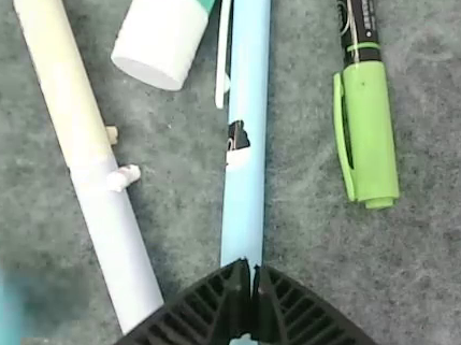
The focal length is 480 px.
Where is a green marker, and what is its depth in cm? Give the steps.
Pixel: (363, 103)
Edge pixels: (333, 77), (385, 72)
Apparent size = √((385 − 333)² + (77 − 72)²) = 52 px
Real size ≈ 1.5 cm
Distance = focal length × real size / apparent size = 480 × 1.5 / 52 = 13.8 cm
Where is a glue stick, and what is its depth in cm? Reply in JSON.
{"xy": [176, 17], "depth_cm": 12.7}
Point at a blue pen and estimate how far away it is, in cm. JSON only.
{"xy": [244, 103], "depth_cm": 13.6}
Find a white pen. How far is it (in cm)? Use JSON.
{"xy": [75, 125], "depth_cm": 12.9}
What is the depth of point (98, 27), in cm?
14.0
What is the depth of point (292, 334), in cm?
10.1
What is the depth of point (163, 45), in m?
0.13
